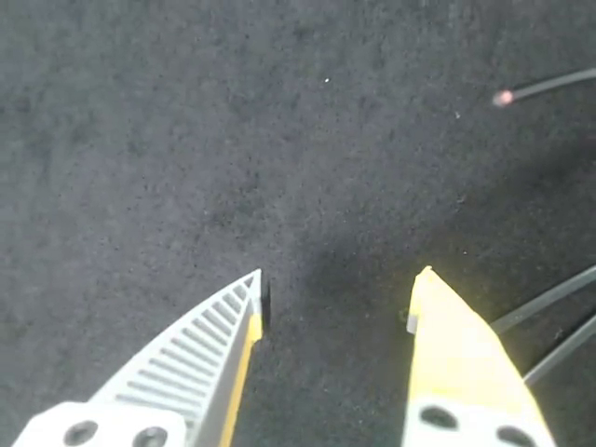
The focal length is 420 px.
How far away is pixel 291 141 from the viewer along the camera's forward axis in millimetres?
146

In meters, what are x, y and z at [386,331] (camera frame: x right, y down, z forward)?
(0.036, 0.041, 0.154)

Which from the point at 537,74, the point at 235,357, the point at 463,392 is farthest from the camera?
the point at 537,74

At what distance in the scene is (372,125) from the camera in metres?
0.144

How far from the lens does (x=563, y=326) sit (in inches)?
6.02

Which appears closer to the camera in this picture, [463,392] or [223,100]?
[463,392]

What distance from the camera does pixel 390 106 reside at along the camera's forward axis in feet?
0.470

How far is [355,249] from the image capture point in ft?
0.493

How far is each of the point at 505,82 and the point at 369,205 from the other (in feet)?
0.197

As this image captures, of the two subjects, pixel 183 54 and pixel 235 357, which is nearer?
pixel 235 357

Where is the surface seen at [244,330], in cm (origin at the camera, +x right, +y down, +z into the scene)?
(-1.1, 2.9, 10.9)

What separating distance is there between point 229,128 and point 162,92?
2.6cm

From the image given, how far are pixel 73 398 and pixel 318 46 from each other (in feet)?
0.514

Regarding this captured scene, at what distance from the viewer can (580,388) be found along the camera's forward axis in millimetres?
156

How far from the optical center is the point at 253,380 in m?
0.158

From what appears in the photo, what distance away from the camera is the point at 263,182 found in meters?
0.148

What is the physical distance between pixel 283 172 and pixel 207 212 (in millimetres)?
31

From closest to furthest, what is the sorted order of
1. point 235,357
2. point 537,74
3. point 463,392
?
point 463,392 < point 235,357 < point 537,74

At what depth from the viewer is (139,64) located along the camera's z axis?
0.144 metres

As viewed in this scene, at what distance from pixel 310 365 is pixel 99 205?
0.315 feet

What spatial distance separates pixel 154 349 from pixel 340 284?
0.247 ft

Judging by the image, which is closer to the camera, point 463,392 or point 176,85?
point 463,392

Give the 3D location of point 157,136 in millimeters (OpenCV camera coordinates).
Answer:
(-45, -28, 147)
